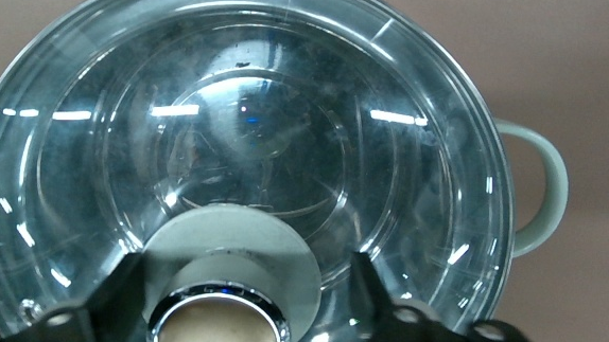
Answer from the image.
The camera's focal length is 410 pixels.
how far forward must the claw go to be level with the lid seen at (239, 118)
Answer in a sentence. The along-axis distance from the fingertips to the lid seen at (239, 118) works out to 2.3 cm.
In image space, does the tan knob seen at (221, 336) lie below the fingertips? Yes.
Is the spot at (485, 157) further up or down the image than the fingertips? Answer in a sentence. The spot at (485, 157) is further up in the image.
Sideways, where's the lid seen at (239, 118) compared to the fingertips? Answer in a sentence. The arm's lateral step to align the jaws with the lid seen at (239, 118) is 0.5 cm left.
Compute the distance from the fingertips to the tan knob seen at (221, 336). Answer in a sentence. The tan knob seen at (221, 336) is located 3.8 cm from the end effector's fingertips.
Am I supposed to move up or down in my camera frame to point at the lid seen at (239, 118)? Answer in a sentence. In the wrist camera image, pointing straight at the lid seen at (239, 118) requires the gripper to move up.
